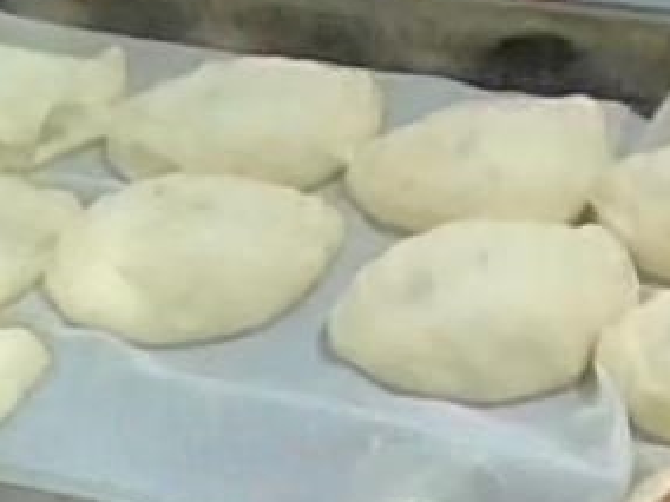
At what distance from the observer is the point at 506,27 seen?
2.639ft

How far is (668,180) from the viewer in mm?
749

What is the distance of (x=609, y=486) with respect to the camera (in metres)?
0.62

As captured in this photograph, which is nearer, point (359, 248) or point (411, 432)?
point (411, 432)

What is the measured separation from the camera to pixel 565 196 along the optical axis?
741 millimetres

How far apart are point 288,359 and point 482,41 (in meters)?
0.24

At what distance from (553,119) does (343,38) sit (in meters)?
0.13

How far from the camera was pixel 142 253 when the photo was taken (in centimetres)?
68.2

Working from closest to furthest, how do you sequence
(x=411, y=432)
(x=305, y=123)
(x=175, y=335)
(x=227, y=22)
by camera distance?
(x=411, y=432)
(x=175, y=335)
(x=305, y=123)
(x=227, y=22)

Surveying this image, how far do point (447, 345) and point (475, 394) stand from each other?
0.078ft

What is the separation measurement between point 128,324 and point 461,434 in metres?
0.15

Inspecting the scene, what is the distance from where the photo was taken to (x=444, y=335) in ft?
2.15

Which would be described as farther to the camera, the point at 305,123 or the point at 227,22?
the point at 227,22

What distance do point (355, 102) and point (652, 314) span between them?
6.95 inches

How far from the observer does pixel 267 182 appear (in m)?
0.73

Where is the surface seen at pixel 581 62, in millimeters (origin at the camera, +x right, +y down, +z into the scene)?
(125, -98, 813)

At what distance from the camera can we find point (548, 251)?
27.35 inches

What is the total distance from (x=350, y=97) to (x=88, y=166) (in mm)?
134

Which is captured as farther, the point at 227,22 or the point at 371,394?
the point at 227,22

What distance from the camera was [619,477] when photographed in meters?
0.62

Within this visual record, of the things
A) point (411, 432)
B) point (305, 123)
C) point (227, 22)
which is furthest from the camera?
point (227, 22)

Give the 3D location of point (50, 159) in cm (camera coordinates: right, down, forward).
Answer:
(-14.2, -4.6, 75.7)

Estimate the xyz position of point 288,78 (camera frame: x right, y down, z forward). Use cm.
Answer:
(-2.3, -8.5, 76.0)
